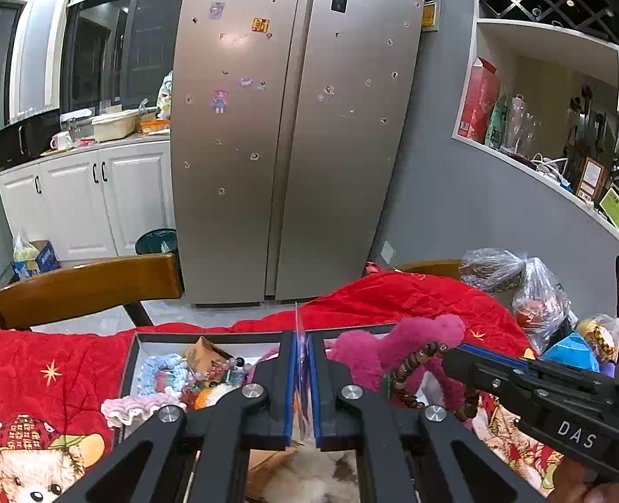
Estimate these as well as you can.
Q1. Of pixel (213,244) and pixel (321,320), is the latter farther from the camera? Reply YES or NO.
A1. NO

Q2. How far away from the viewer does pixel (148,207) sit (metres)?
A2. 1.262 meters

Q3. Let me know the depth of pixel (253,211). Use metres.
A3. 1.039 meters

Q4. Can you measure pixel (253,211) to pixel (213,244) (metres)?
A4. 0.222 meters

